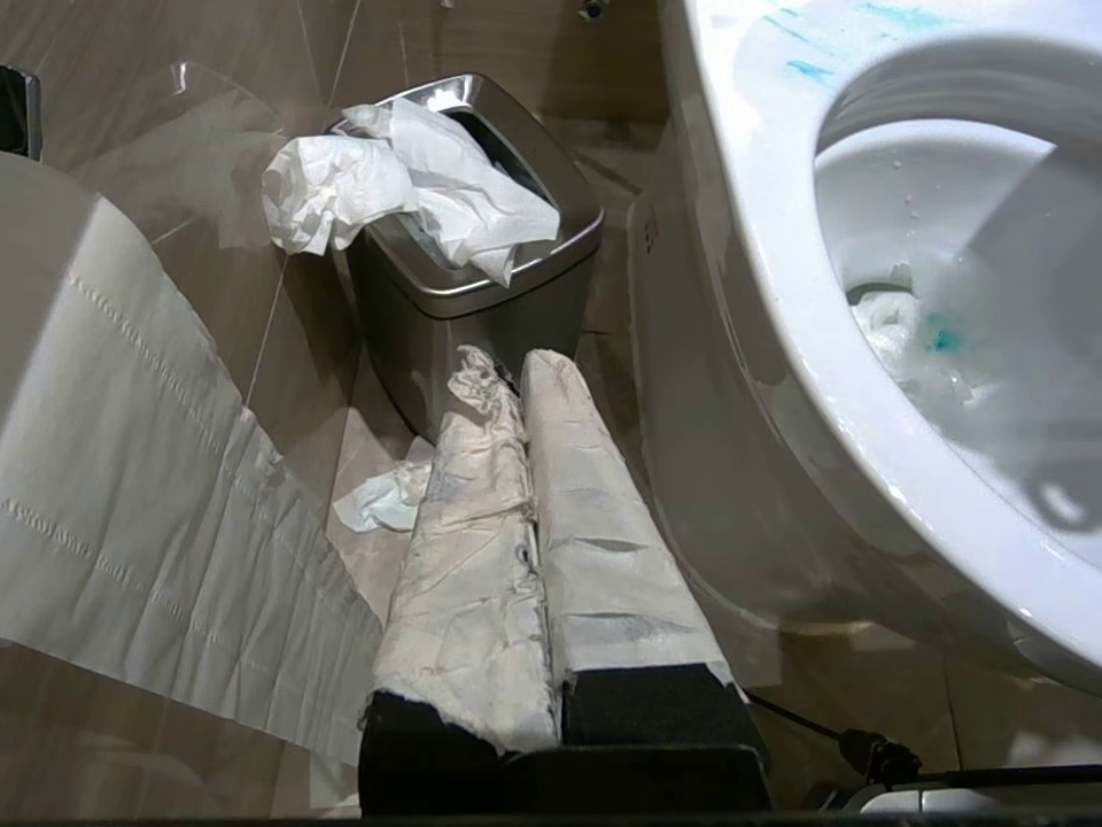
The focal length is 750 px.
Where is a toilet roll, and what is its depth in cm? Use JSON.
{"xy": [2, 472], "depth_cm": 13.7}
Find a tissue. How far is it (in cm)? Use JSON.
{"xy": [482, 216], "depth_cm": 54.4}
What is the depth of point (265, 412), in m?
0.55
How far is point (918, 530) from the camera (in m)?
0.31
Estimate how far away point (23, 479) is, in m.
0.14
